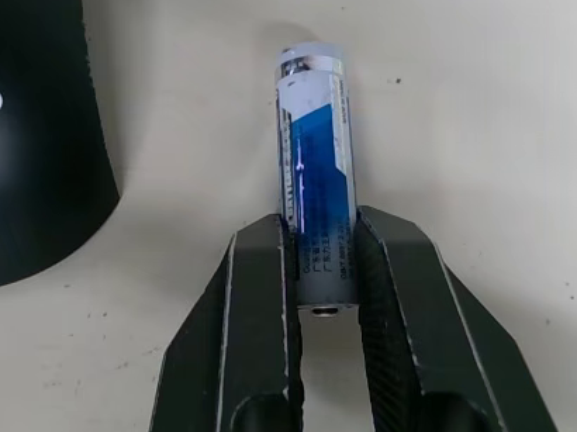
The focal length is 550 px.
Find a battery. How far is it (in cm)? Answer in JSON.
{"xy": [313, 99], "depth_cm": 9.9}
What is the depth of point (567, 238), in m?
0.104
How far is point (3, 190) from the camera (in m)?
0.091
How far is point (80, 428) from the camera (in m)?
0.094
